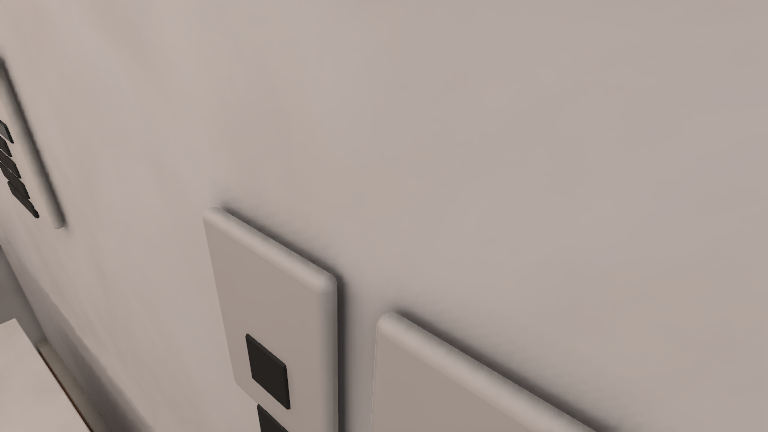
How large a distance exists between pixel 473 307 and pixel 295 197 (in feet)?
0.462

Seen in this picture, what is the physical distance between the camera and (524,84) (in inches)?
6.33

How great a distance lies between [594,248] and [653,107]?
5.7 cm

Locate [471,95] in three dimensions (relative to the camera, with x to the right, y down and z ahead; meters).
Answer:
(0.037, -0.051, 0.176)

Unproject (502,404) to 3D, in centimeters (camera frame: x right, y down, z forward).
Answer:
(5.8, 9.3, 20.4)

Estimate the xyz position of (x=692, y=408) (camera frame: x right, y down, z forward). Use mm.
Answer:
(123, 77, 166)

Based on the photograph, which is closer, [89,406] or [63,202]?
[63,202]

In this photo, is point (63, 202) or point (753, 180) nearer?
point (753, 180)

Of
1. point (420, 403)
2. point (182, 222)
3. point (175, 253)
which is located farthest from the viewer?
point (175, 253)

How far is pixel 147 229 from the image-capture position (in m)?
0.510

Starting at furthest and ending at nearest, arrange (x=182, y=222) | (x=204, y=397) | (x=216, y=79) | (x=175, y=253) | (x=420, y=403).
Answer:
1. (x=204, y=397)
2. (x=175, y=253)
3. (x=182, y=222)
4. (x=216, y=79)
5. (x=420, y=403)

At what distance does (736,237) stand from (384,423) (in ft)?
0.747

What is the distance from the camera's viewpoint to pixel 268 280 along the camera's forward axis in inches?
12.23

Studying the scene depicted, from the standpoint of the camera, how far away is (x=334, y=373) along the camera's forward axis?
31.8 cm

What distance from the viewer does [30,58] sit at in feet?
1.821

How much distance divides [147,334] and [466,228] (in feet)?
2.324

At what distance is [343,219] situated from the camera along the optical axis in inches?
10.29

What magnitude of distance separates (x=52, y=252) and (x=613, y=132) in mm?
1281

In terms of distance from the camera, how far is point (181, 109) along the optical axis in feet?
1.123

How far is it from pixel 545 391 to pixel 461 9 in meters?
0.184

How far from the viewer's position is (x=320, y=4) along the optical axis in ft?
0.688

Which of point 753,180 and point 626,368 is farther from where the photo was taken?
point 626,368

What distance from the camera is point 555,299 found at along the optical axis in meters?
0.187
